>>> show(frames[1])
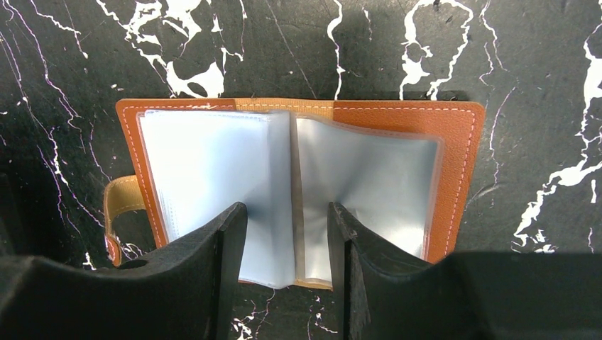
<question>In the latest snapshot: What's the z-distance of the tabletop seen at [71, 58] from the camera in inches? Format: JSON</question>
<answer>{"answer_in": 5.7}</answer>
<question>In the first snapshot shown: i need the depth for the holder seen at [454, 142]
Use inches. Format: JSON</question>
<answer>{"answer_in": 5.1}</answer>
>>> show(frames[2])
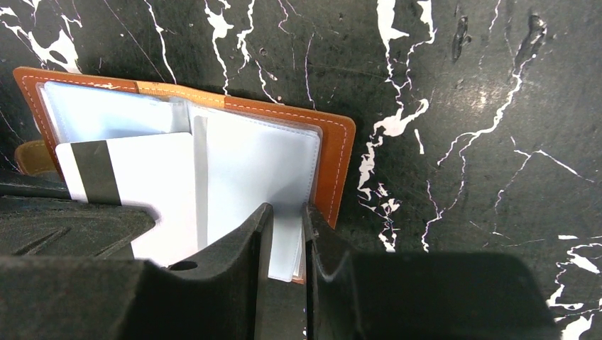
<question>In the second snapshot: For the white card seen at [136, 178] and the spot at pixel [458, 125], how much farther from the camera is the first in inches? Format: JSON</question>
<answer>{"answer_in": 1.0}</answer>
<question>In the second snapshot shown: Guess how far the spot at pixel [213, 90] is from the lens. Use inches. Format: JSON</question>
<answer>{"answer_in": 5.4}</answer>
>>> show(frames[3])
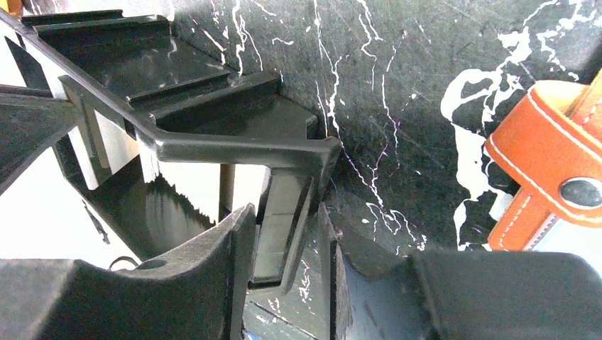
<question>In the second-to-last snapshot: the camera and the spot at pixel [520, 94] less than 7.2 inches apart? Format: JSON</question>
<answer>{"answer": true}</answer>
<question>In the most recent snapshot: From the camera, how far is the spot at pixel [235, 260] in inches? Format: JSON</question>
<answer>{"answer_in": 4.0}</answer>
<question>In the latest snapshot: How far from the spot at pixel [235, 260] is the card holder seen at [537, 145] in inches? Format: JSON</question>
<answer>{"answer_in": 3.8}</answer>
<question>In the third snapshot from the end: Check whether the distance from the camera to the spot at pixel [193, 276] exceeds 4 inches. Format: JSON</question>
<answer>{"answer": false}</answer>
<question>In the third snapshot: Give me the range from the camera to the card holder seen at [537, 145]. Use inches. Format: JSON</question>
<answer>{"answer_in": 3.3}</answer>
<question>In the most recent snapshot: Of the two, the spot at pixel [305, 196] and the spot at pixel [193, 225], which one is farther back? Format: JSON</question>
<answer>{"answer": "spot at pixel [193, 225]"}</answer>
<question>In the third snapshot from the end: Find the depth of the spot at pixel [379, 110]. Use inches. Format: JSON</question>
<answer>{"answer_in": 5.1}</answer>
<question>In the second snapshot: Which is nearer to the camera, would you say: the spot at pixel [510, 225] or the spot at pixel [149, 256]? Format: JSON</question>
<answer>{"answer": "spot at pixel [510, 225]"}</answer>
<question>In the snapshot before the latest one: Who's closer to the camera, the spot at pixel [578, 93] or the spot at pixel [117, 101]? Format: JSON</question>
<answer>{"answer": "spot at pixel [578, 93]"}</answer>
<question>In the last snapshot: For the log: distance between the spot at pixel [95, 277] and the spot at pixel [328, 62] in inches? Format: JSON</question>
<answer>{"answer_in": 4.9}</answer>
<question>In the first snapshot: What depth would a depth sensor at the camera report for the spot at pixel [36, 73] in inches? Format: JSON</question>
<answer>{"answer_in": 5.9}</answer>
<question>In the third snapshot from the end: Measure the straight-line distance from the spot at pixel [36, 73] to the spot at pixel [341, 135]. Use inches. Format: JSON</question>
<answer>{"answer_in": 6.0}</answer>
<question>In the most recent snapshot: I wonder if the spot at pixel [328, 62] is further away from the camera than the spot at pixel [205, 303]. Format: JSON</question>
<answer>{"answer": true}</answer>
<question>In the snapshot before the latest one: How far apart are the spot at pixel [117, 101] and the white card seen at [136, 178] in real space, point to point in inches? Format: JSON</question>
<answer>{"answer_in": 1.4}</answer>
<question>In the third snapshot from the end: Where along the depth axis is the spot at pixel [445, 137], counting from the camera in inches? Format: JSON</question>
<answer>{"answer_in": 5.1}</answer>
